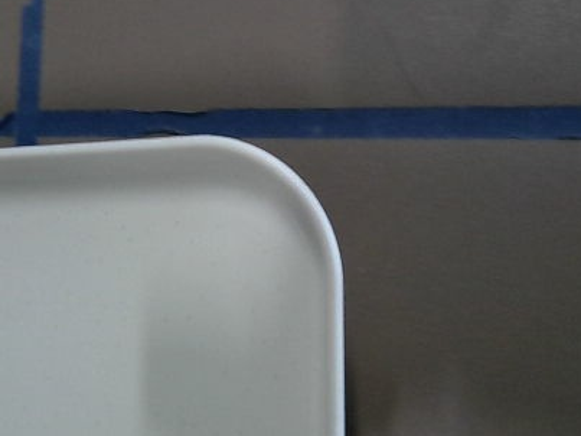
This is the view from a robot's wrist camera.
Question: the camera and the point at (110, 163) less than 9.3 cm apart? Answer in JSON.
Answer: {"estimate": false}

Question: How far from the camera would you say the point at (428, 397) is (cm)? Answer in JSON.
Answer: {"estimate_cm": 20}

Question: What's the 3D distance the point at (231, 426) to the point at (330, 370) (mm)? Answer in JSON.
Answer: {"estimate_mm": 30}

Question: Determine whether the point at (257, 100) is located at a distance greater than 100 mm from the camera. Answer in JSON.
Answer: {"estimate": true}

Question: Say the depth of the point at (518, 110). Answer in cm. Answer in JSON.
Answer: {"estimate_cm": 20}

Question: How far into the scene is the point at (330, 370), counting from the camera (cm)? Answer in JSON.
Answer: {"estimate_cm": 16}

